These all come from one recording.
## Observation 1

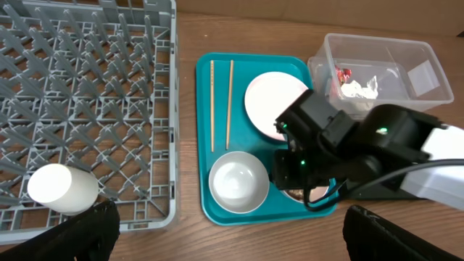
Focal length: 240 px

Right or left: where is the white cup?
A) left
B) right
A)
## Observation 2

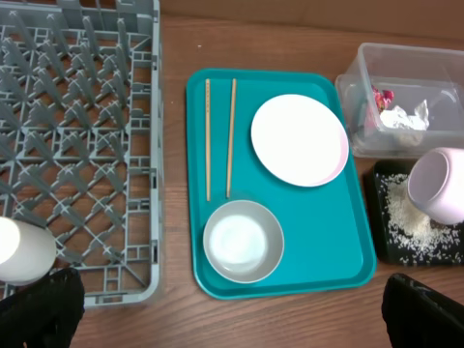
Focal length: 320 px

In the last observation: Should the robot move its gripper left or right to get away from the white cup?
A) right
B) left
B)
